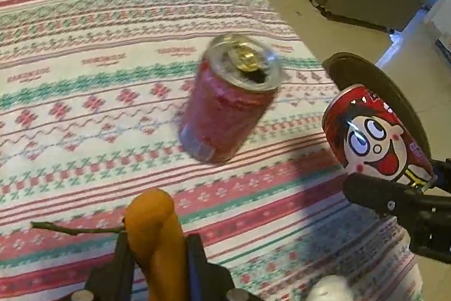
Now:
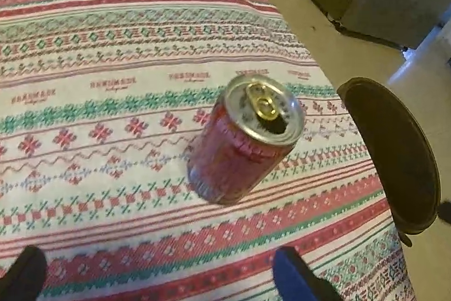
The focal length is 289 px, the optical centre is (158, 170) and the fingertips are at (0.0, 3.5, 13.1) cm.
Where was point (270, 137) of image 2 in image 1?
[252, 85]
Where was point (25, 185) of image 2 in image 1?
[23, 154]
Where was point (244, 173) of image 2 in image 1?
[230, 124]
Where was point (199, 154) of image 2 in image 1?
[188, 116]
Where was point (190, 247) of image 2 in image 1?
[185, 204]
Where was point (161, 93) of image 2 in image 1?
[150, 66]
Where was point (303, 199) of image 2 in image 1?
[292, 158]
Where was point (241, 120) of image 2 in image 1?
[224, 71]
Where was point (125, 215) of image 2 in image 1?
[120, 176]
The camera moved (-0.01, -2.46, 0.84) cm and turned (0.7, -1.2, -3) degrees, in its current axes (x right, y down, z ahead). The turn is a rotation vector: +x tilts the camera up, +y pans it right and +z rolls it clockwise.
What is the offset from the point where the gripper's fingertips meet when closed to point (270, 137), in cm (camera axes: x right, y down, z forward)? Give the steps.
In image 1: (252, 85)
Lens distortion: too large to triangulate
Depth ≈ 13.6 cm
Right of the camera ≈ 5.6 cm
Down from the camera ≈ -1.6 cm
From the fingertips = (right, down, depth) - fingertips = (5.6, -1.6, 13.6) - (0.0, 3.5, 13.1) = (5.6, -5.1, 0.5) cm
If I closed now, would that point be between the fingertips? no
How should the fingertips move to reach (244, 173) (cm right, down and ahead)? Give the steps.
In image 1: (230, 124)
Lens distortion: small
Corrected for the turn = (230, 124) rotated by (-0.7, 1.2, 3) degrees = (239, 131)
Shift in y = 131 - 173 = -42 px
Pixels from centre = 131 - 170 = -39 px
Depth = (focal length × move down - pixels from centre × move ahead) / shift = (289 × (-2.46) - (-39) × 0.84) / (-42) = (-710.94 - (-32.76)) / (-42) = -678.18 / (-42) = 16.1 cm
Right of the camera = (x - centre x) × depth / focal length = (244 - 158) × 16.1 / 289 = 4.8 cm
Down from the camera = (y - centre y) × depth / focal length = (173 - 170) × 16.1 / 289 = 0.2 cm
From the fingertips = (right, down, depth) - fingertips = (4.8, 0.2, 16.1) - (0.0, 3.5, 13.1) = (4.8, -3.3, 3.0) cm
If I closed now, would that point be between the fingertips? no
